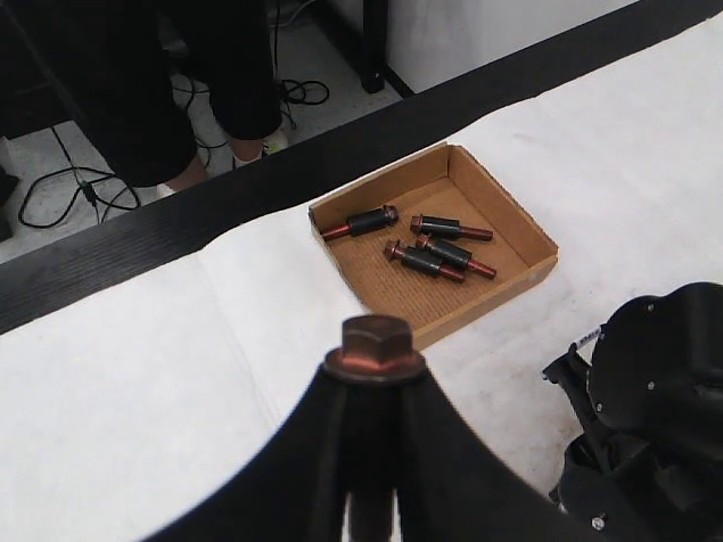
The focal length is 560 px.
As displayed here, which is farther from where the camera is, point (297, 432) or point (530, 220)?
point (530, 220)

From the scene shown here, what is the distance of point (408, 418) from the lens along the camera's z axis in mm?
97

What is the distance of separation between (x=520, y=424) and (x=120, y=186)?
133.6 centimetres

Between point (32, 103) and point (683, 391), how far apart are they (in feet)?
5.647

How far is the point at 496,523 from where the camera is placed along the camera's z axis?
0.066 m

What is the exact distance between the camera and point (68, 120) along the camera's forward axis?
1604 millimetres

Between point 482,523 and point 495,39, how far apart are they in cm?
123.8

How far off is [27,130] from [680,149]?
5.345 ft

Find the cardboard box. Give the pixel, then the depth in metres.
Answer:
[516, 221], 0.489 metres

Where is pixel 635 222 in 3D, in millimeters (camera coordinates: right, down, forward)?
(254, -45, 523)

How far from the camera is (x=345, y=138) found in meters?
0.588

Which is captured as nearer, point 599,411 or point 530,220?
point 599,411

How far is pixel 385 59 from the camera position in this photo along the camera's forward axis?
5.252ft

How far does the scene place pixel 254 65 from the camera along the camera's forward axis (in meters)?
0.945

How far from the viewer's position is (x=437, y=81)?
1.431 metres

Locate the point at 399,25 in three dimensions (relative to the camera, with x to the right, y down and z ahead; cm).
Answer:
(9.9, -64.8, 146.4)

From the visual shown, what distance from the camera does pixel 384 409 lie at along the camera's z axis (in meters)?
0.104

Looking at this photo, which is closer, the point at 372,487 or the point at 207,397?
the point at 372,487

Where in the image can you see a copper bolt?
(375, 344)
